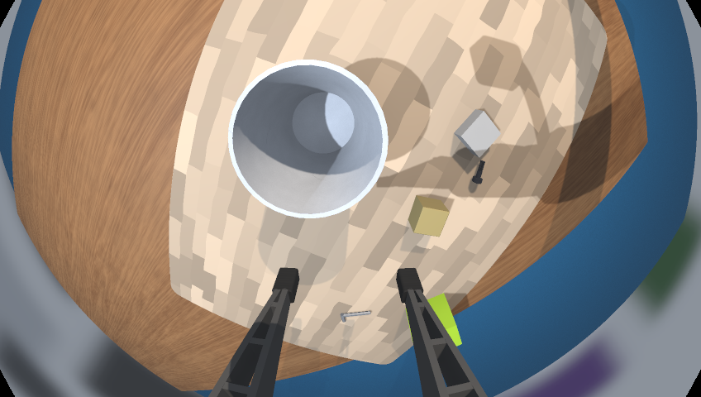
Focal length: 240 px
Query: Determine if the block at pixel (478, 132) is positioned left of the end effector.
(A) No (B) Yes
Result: (A)
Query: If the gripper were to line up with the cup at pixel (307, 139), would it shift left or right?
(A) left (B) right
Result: (A)
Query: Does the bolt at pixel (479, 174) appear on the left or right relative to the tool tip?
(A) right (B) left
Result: (A)
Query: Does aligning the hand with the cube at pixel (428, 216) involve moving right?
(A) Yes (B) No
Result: (A)
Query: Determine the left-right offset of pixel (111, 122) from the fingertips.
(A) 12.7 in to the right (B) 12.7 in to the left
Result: (B)
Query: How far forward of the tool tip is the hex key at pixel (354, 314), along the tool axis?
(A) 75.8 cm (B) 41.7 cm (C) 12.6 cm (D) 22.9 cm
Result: (C)
